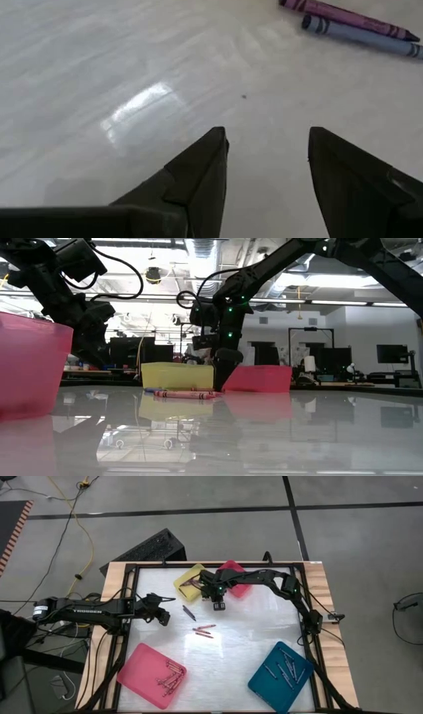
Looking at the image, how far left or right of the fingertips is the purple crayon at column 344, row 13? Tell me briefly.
From here, 52 mm to the right.
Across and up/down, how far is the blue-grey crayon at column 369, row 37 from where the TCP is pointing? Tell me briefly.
That's 67 mm to the right and 19 mm up.
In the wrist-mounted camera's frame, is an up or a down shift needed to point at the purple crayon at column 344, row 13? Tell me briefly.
Up, as the camera sees it.
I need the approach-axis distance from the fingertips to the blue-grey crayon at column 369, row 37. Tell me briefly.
90 mm forward.
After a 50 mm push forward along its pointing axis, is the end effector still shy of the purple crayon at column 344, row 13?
yes
